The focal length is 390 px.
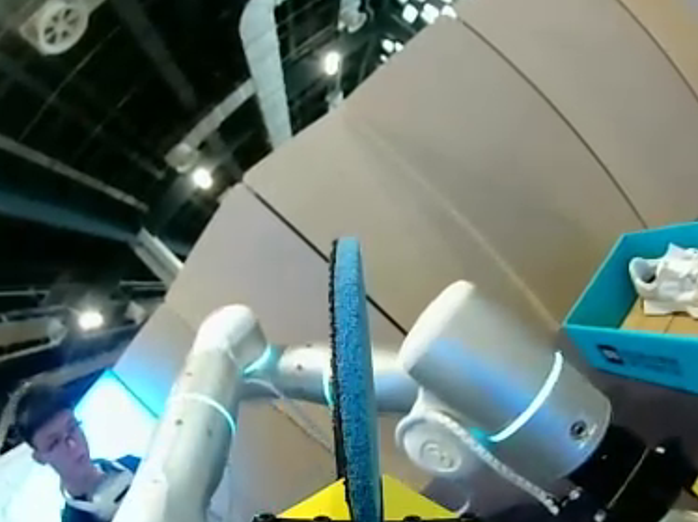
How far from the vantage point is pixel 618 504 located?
0.762ft

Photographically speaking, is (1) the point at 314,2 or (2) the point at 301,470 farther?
(1) the point at 314,2

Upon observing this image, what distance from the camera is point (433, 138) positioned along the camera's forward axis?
1887 mm

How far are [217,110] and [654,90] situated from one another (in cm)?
605.7

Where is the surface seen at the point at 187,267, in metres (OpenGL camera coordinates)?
(-0.797, -0.009, -1.838)

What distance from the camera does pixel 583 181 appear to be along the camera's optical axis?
1811 mm

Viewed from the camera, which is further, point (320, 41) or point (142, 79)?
point (320, 41)

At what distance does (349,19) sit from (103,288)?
634.6 centimetres

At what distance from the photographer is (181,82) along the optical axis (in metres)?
5.17

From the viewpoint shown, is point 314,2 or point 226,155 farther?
point 226,155

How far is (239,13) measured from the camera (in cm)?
446.1

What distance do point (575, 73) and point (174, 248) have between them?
679.2cm

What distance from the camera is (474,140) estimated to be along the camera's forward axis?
6.109ft

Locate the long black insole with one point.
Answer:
[351, 379]

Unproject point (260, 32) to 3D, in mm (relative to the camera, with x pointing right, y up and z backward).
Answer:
(-1288, 3368, -4921)

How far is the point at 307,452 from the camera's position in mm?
1918

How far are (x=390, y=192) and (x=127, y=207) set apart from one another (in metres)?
5.86

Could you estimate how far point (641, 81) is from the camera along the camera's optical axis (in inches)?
61.82
